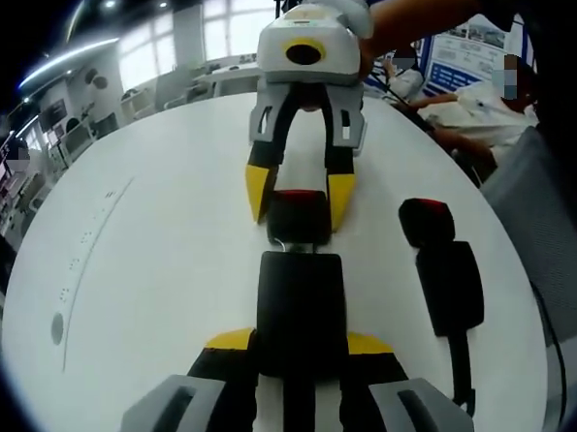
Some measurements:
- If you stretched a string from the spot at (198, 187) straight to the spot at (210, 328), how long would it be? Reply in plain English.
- The distance is about 0.165 m.
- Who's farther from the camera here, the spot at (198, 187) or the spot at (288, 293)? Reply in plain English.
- The spot at (198, 187) is further away.
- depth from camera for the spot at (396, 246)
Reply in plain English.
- Its depth is about 0.165 m.
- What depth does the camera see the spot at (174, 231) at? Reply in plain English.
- I'd say 0.182 m.
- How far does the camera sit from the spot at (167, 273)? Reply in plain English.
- The spot at (167, 273) sits about 0.149 m away.
